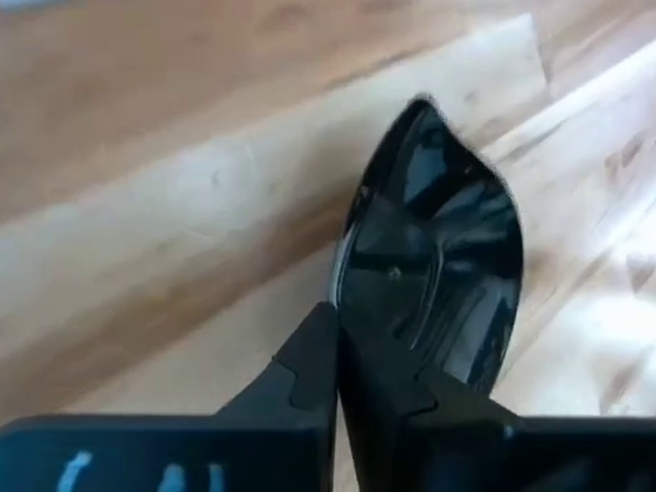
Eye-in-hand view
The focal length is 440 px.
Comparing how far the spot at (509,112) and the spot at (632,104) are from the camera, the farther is the spot at (632,104).
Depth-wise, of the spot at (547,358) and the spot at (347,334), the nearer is the spot at (347,334).
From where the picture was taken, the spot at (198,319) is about 12 cm away.
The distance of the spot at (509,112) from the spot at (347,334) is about 15 cm.
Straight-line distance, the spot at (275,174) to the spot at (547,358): 17 cm.
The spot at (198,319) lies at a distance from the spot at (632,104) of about 28 cm.
